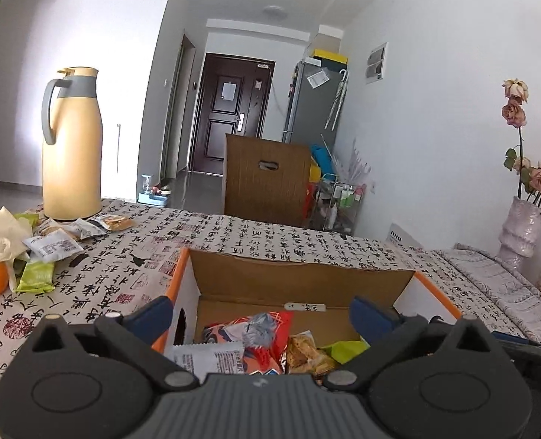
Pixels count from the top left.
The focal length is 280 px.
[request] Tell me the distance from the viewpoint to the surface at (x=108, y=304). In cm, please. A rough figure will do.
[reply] 28 centimetres
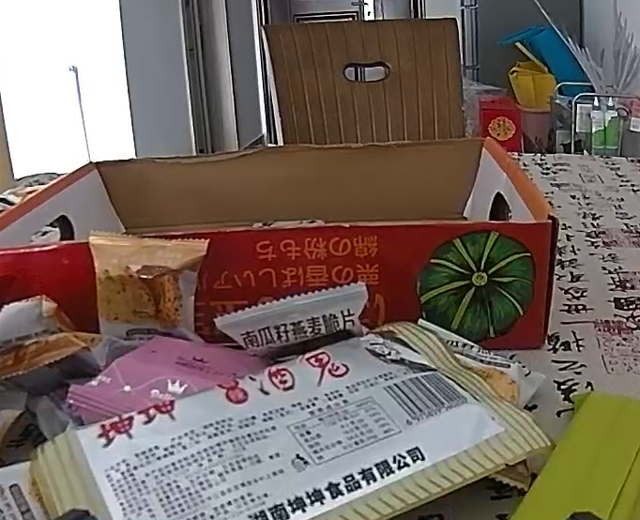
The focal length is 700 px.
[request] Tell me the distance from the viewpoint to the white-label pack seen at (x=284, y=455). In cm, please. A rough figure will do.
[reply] 22 centimetres
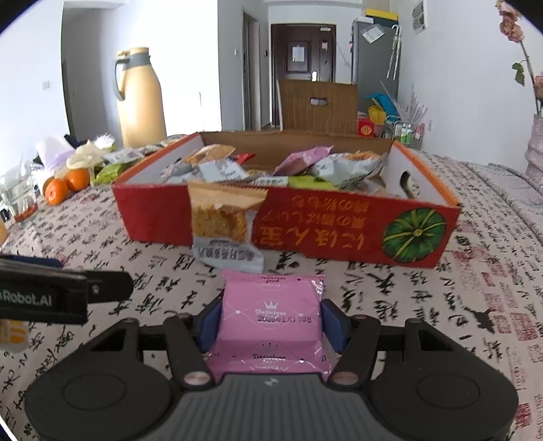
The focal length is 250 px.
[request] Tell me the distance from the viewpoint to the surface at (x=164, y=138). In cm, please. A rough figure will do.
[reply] 65 centimetres
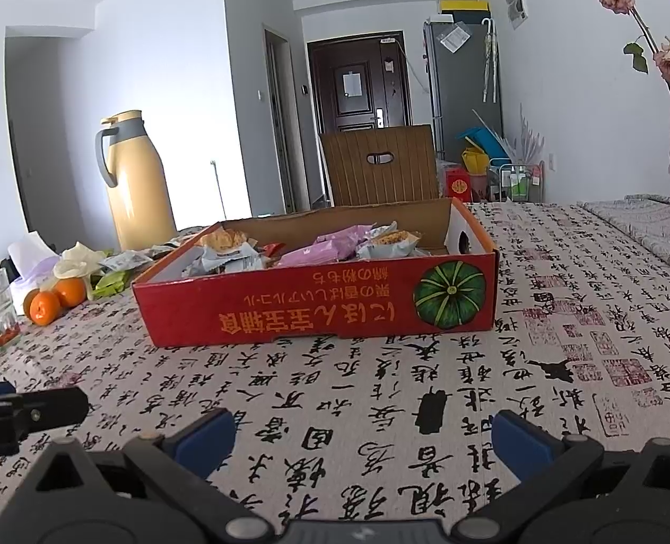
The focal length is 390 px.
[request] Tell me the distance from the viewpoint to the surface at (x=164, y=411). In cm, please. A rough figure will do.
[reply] 27 centimetres
